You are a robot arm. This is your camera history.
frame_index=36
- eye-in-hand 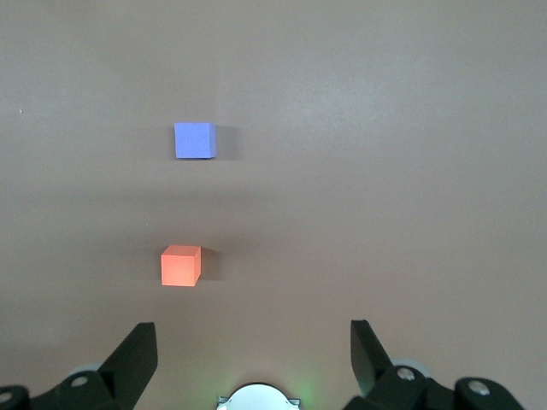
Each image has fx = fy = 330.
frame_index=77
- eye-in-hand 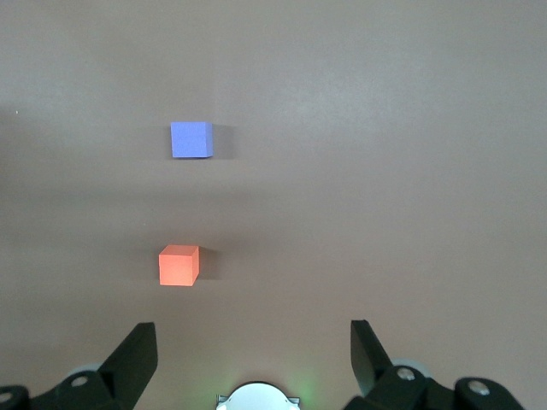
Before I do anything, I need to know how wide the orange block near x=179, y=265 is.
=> 7.8 cm
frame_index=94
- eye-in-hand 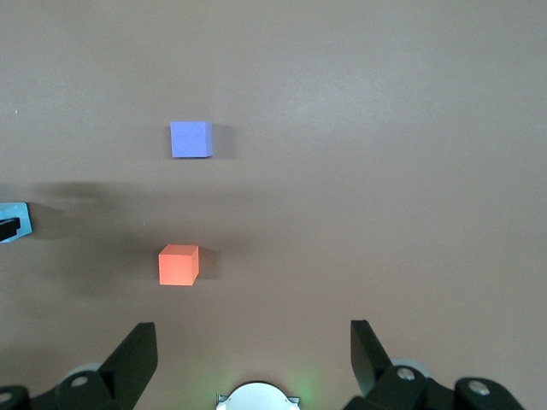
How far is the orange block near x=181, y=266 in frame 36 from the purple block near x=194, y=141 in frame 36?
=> 22.9 cm
